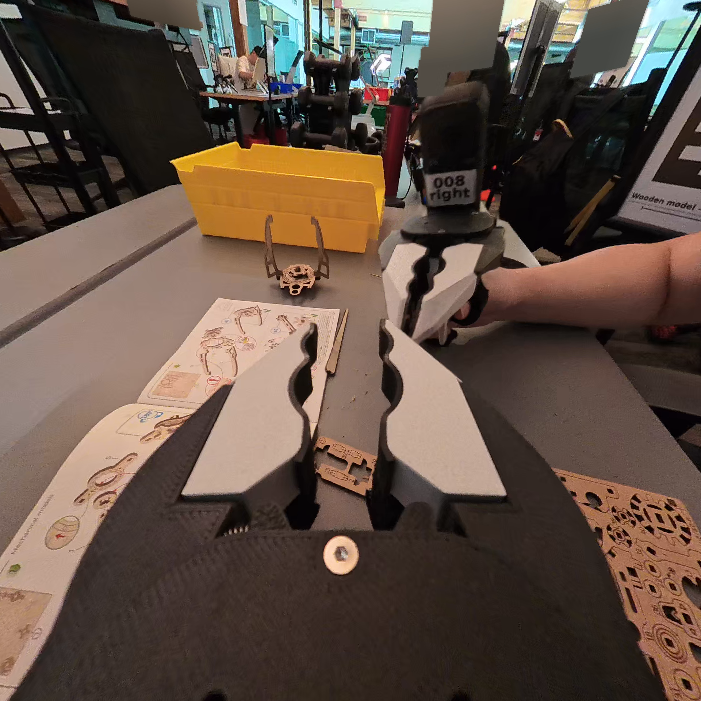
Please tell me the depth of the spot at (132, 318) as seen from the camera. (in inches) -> 12.0
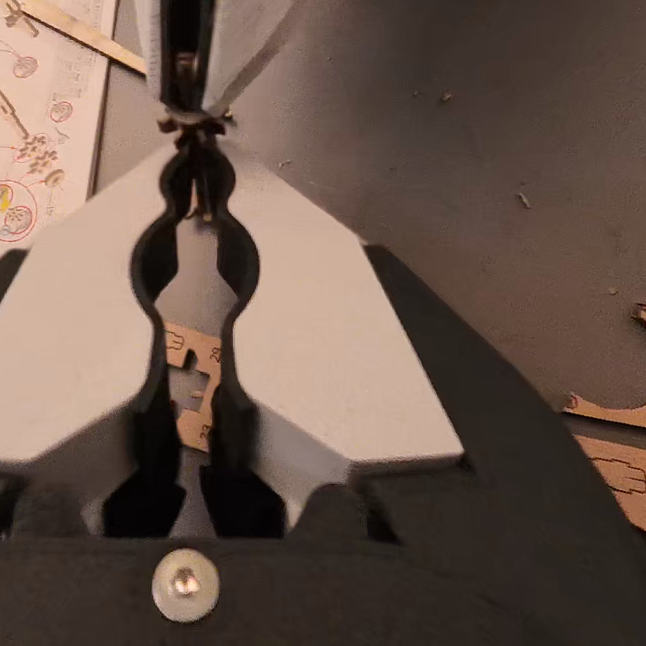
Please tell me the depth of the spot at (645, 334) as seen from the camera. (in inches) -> 6.3
